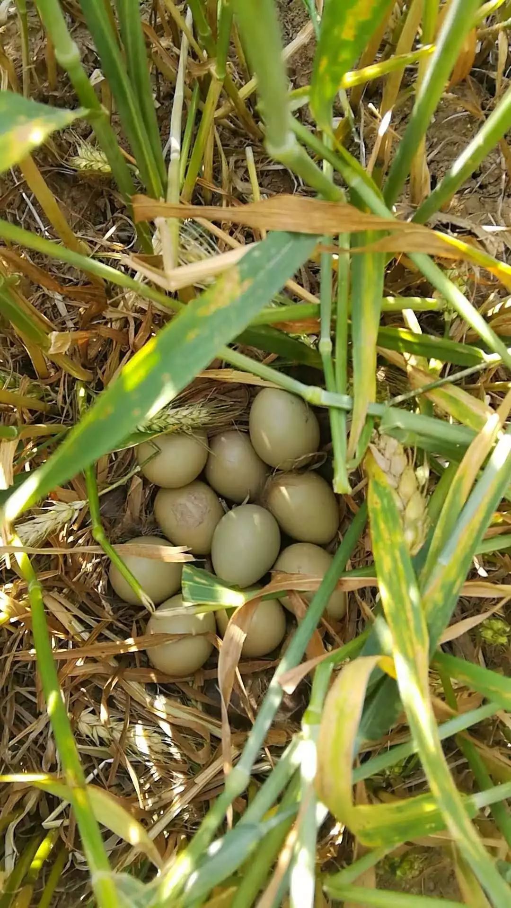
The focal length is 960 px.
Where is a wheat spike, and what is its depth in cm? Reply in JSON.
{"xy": [403, 488], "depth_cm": 41.9}
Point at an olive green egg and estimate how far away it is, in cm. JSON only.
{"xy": [244, 545], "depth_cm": 52.0}
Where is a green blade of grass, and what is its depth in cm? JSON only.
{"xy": [364, 331], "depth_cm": 41.3}
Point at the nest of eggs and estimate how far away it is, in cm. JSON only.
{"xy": [234, 527], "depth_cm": 52.5}
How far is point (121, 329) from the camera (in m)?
0.544
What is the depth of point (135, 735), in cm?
54.7
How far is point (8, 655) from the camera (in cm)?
55.1
